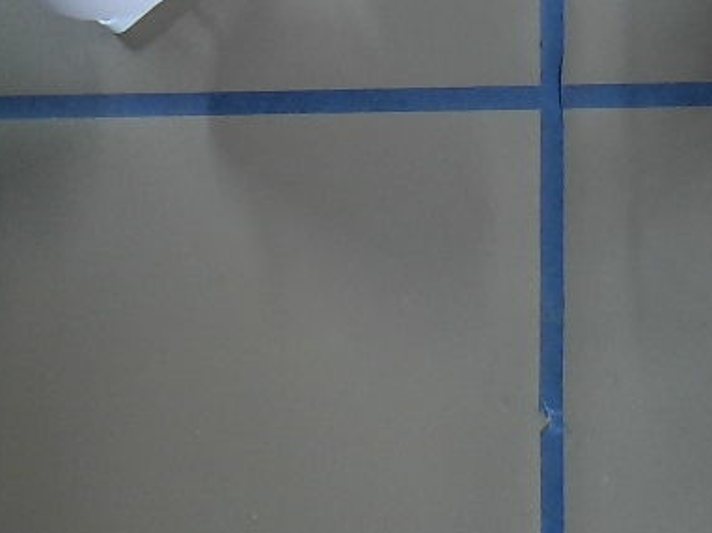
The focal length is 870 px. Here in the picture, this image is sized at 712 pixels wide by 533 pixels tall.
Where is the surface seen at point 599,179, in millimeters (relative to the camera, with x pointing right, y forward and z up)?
(101, 357, 36)

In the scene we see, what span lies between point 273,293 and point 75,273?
0.282ft

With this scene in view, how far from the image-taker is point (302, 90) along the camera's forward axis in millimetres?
369

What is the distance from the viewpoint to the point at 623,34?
0.36 m

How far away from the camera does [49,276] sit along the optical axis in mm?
380

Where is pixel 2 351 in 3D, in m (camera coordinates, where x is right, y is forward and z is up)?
(-0.153, 0.382, -0.037)

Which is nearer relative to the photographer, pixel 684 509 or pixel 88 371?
pixel 684 509

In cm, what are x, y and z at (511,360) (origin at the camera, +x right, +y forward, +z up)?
(6.5, 36.1, -4.0)

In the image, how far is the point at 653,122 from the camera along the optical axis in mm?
355

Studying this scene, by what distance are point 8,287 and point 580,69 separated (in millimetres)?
260

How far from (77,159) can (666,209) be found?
0.818ft

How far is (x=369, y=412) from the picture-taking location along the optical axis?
0.37 m

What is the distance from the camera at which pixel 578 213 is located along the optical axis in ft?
1.18

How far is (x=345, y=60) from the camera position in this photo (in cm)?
36.7

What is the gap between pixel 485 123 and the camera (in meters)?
0.36

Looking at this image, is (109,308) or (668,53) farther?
(109,308)

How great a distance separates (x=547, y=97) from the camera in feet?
1.18

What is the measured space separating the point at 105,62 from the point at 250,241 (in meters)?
0.10

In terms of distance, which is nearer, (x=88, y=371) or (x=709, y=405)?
(x=709, y=405)

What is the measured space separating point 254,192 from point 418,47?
9.2 cm

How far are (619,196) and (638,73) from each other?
0.05 m
